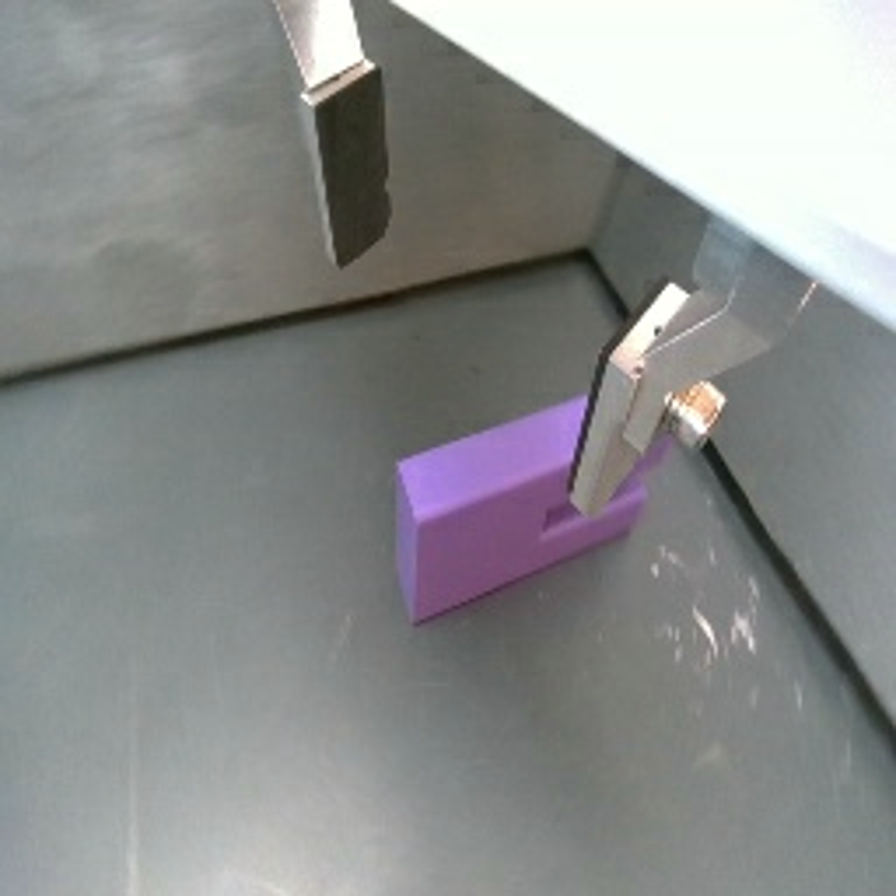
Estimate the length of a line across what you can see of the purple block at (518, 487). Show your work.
Real size ≈ 5.4 cm
Edge pixels: (493, 429), (550, 561)
Size in pixels = √((550 − 493)² + (561 − 429)²) = 144 px
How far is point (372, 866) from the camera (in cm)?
16.7
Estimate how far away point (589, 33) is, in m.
0.07
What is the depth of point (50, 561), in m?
0.21
